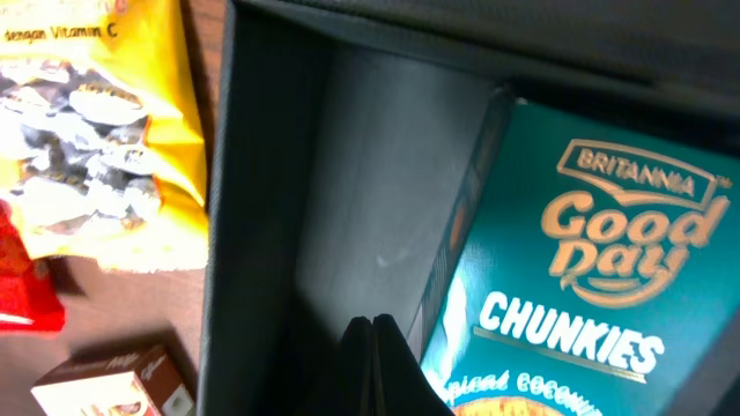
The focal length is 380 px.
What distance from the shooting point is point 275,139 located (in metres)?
0.108

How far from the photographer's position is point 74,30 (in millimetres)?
132

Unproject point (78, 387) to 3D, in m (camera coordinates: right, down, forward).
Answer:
(-0.154, 0.097, 0.198)

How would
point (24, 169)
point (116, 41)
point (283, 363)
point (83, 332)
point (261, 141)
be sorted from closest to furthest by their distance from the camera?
point (261, 141)
point (116, 41)
point (24, 169)
point (283, 363)
point (83, 332)

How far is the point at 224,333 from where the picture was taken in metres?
0.109

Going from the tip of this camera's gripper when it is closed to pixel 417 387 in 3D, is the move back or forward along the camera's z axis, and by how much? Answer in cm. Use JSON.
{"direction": "back", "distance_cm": 3.5}

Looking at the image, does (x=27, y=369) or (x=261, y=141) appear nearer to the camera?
(x=261, y=141)

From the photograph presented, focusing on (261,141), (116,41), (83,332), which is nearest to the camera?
(261,141)

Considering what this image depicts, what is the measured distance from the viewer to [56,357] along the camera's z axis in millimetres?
230

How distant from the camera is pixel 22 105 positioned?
0.145 metres

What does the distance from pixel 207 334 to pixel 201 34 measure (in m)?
0.117

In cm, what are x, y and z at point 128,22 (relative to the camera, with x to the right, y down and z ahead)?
(-8.4, -6.5, 13.2)

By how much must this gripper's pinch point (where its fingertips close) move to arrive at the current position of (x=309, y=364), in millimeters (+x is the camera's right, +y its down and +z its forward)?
(-29, 47, 98)

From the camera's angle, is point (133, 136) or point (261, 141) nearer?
point (261, 141)

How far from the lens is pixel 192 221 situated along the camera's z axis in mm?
158

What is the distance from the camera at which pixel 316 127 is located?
0.144 metres

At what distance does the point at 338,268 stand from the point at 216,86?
9.4cm

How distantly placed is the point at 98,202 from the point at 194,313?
0.075m

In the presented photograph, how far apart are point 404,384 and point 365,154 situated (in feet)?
0.344

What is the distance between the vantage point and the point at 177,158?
15.0cm

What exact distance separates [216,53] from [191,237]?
7.7 centimetres

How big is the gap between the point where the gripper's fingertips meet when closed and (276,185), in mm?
56

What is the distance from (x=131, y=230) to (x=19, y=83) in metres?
0.068

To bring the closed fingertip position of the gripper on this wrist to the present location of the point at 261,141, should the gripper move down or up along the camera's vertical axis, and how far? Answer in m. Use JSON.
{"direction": "up", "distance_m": 0.052}

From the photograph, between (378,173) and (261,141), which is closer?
(261,141)

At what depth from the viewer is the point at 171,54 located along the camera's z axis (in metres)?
0.141

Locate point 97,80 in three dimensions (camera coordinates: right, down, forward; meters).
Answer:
(-0.100, -0.047, 0.138)
